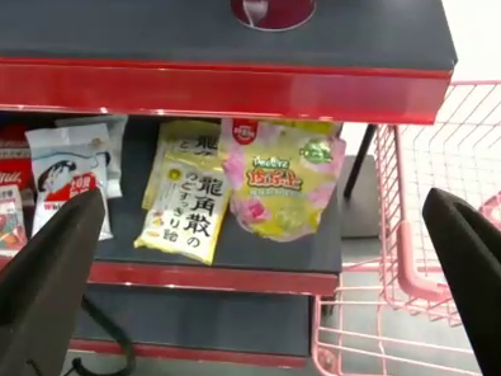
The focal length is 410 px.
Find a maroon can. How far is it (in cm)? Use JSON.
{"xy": [272, 9], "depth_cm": 28.9}
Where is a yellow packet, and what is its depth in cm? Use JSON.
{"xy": [193, 193], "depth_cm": 70.1}
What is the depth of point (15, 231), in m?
0.69
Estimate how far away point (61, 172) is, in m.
0.70
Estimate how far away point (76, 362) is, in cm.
105.6
